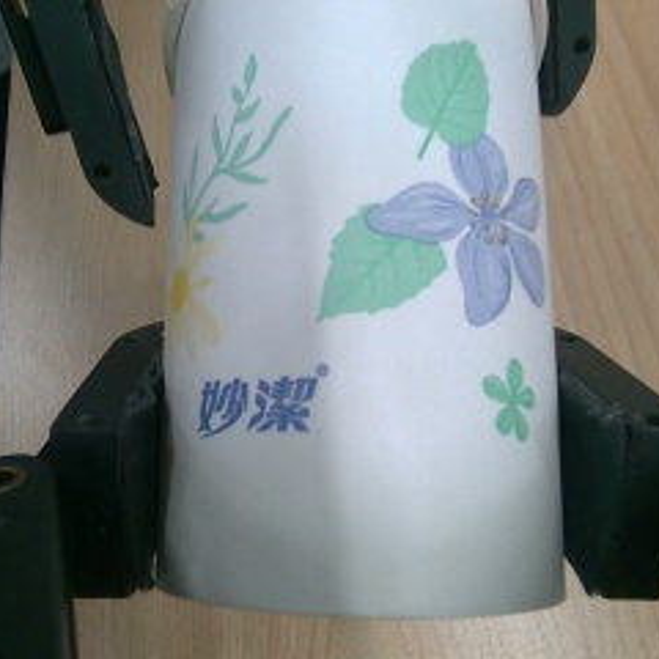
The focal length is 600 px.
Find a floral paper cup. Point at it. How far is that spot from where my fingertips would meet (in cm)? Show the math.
Where the fingertips would meet: at (337, 363), depth ≈ 11.2 cm
Floral paper cup: at (363, 341), depth ≈ 6.4 cm
Forward = object depth - fingertip depth = 6.4 - 11.2 = -4.8 cm
Right of the fingertips ≈ -0.1 cm
Down from the fingertips ≈ -0.5 cm
Total distance = sqrt(forward^2 + right^2 + down^2) = sqrt((-4.8)^2 + (-0.1)^2 + (-0.5)^2) = 4.8 cm
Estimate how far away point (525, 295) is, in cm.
7.0
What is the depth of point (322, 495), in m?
0.063
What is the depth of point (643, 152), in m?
0.208
